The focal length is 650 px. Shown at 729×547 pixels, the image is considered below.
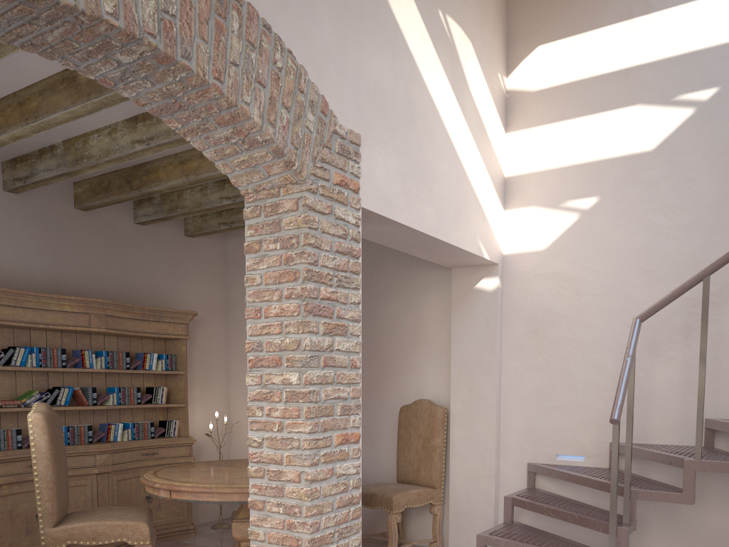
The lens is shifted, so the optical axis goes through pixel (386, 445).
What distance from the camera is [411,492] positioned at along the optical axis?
4.84 meters

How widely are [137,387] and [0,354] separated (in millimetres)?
1106

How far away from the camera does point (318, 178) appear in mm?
2965

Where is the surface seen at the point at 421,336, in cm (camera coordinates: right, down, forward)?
(29, -89, 527)

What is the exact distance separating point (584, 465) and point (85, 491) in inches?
146

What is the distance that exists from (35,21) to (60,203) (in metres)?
3.27

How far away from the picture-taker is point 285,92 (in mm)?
2736

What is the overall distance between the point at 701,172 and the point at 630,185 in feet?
1.42

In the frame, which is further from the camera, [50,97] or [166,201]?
[166,201]

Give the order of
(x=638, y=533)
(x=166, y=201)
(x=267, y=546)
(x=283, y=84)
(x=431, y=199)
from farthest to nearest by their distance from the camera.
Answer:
(x=166, y=201)
(x=638, y=533)
(x=431, y=199)
(x=267, y=546)
(x=283, y=84)

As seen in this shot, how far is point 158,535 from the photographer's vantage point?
18.1 feet

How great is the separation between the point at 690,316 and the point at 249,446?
2962mm

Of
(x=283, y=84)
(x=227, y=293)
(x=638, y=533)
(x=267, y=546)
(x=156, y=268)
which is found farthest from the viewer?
(x=227, y=293)

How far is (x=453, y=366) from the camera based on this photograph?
504 cm

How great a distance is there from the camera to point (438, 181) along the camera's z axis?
393cm

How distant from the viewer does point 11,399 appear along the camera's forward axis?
15.2 feet

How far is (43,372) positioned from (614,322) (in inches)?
164

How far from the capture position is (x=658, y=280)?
169 inches

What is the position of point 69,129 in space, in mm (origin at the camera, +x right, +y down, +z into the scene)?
(-1948, -1946, 3966)

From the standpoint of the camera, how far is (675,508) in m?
4.34

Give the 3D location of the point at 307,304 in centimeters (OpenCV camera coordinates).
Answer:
(-36, -64, 294)

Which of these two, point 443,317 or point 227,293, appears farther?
point 227,293
